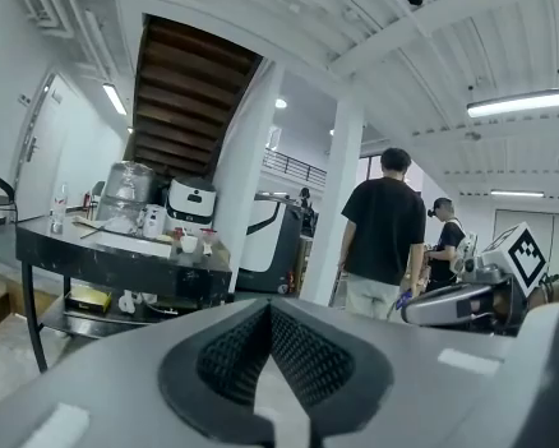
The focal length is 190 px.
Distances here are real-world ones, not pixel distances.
Measured point to point, pixel (337, 188) and pixel (183, 148) are 8 ft apart.
Looking at pixel (183, 148) and pixel (189, 92), what sits nearer the lens is pixel (189, 92).
In this image, the depth of pixel (166, 109) is roughly 7 ft.
Pixel (337, 188) appears at a camera distance of 6 ft.
